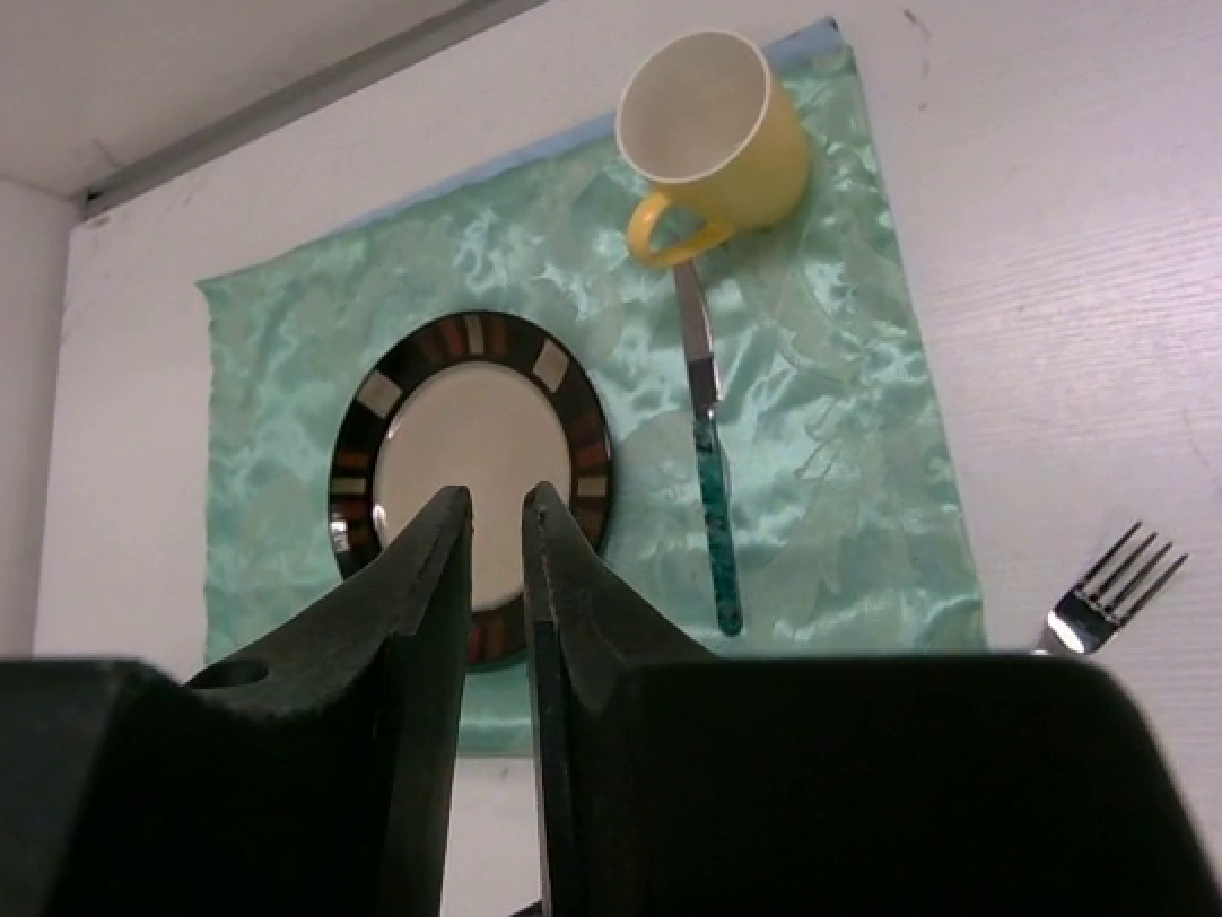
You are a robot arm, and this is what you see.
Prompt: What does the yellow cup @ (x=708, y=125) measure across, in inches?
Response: 3 inches or so.

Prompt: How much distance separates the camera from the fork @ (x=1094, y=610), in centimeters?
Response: 38 centimeters.

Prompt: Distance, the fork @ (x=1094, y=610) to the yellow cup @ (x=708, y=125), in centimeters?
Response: Estimated: 29 centimeters.

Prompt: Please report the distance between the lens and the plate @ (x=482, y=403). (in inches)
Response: Around 23 inches.

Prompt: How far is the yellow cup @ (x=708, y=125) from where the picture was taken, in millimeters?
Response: The yellow cup @ (x=708, y=125) sits about 469 millimeters away.

